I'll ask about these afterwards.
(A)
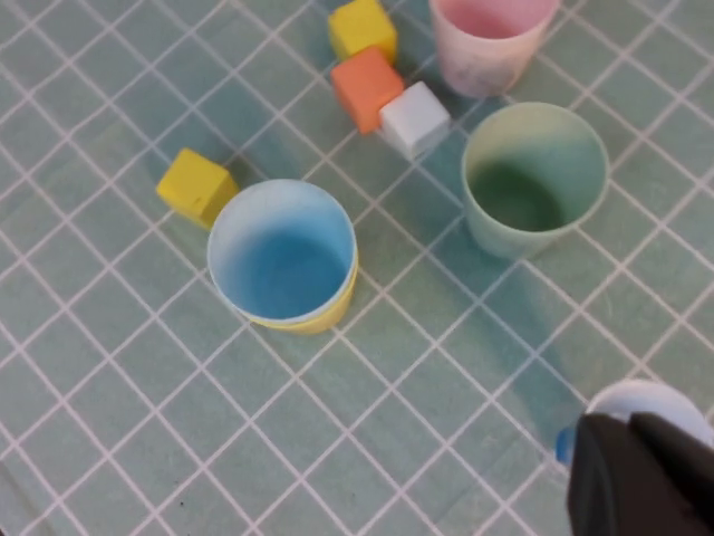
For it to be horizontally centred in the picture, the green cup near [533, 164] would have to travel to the left.
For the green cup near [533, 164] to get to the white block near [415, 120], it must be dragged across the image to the left.
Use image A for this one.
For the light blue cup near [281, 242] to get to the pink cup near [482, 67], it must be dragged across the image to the right.
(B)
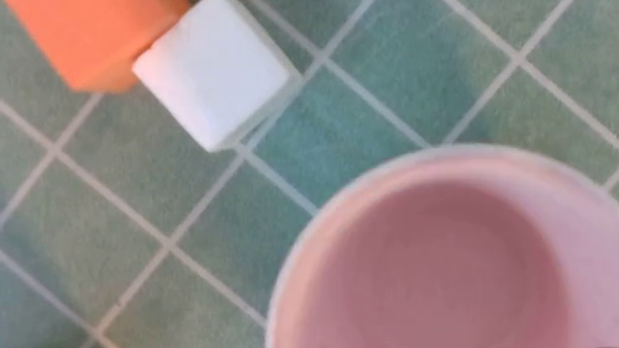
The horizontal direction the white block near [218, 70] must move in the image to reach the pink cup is right.
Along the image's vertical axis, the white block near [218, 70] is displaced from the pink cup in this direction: up.
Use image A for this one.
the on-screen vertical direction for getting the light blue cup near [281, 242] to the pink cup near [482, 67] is up
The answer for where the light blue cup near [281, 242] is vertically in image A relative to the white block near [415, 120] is down.
